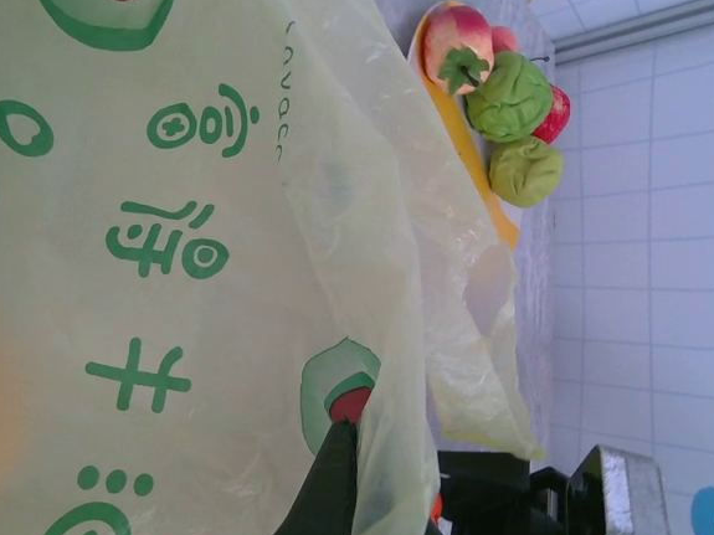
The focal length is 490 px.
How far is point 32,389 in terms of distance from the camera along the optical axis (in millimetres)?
166

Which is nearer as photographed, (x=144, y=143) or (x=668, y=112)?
(x=144, y=143)

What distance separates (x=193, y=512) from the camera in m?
0.21

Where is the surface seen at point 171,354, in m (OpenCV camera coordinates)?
(-0.080, 0.038, 0.209)

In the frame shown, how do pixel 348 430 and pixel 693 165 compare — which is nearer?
pixel 348 430

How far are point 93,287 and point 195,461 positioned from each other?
8.9 cm

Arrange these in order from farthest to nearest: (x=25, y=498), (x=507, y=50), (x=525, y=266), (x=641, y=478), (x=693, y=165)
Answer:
(x=693, y=165), (x=525, y=266), (x=507, y=50), (x=641, y=478), (x=25, y=498)

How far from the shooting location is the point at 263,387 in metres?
0.23

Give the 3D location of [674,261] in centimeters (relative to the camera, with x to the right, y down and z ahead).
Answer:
(43.4, -0.8, 66.5)

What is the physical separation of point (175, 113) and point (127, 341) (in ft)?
0.32

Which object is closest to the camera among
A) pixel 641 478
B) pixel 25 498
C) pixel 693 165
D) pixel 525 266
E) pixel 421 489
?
pixel 421 489

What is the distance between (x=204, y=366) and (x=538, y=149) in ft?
1.20

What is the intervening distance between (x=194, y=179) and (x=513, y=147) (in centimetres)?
33.3

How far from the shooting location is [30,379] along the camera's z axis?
166 mm

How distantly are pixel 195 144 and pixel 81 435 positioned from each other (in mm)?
126

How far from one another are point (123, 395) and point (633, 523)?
0.20m

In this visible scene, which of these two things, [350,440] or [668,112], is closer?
[350,440]

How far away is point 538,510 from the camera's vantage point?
22.6 cm

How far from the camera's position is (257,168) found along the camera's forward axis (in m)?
0.22

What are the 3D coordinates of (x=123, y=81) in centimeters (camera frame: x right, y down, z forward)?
(-9.4, -7.5, 19.4)

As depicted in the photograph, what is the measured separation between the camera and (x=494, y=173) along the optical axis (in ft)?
1.53

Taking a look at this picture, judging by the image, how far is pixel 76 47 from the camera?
7.07 inches

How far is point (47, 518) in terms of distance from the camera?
0.17 metres
